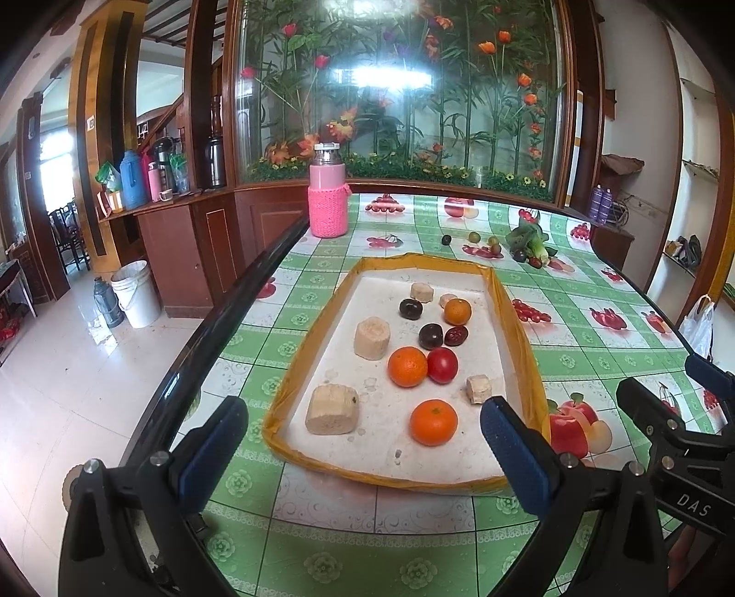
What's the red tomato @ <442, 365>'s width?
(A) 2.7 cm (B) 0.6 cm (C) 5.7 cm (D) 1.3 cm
A
